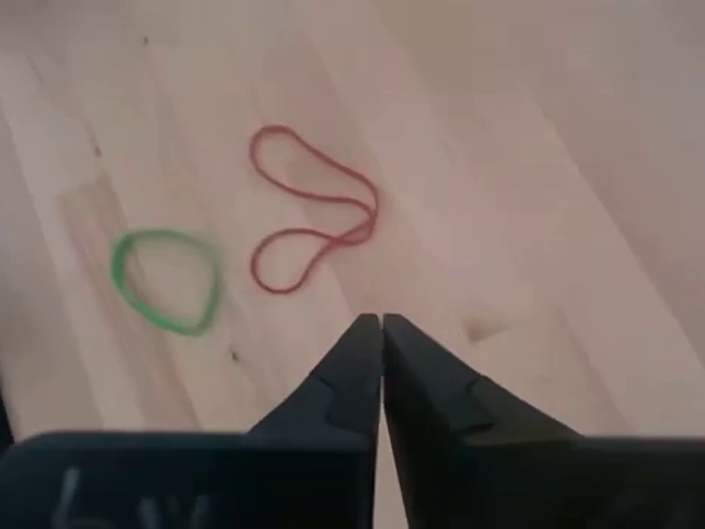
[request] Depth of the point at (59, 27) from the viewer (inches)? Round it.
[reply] 11 in.
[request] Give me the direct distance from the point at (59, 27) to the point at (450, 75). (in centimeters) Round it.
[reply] 24 cm.
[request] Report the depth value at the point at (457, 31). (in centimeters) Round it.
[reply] 28 cm.
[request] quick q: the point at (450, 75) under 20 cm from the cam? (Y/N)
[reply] N.
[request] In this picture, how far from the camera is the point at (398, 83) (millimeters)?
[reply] 271 mm.
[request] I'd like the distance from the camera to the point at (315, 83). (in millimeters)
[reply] 273 mm.
